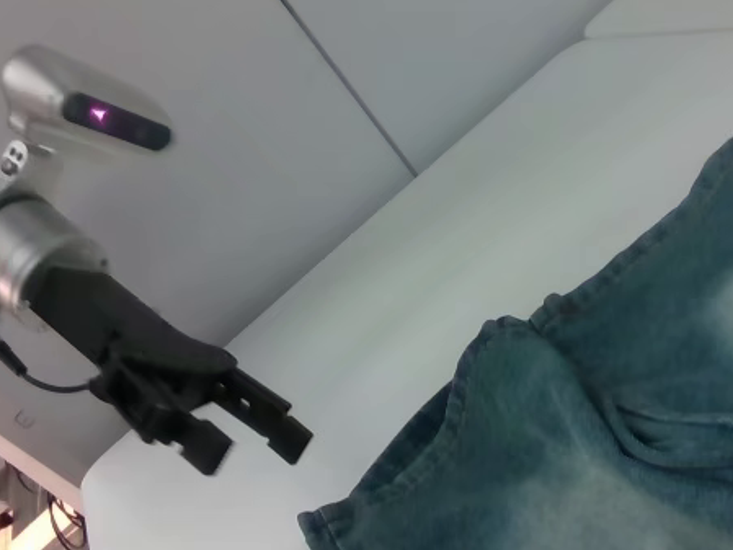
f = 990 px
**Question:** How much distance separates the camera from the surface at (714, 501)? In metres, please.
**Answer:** 0.368

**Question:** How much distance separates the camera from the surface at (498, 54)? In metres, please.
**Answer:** 0.915

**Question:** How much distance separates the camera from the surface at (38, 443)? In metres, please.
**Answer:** 0.879

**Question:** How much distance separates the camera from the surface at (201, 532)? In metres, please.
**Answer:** 0.640

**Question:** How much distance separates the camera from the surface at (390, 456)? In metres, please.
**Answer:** 0.544

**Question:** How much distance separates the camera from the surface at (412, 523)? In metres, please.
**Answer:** 0.494

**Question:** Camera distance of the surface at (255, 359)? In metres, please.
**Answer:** 0.813

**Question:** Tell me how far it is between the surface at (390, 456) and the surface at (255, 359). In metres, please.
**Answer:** 0.290

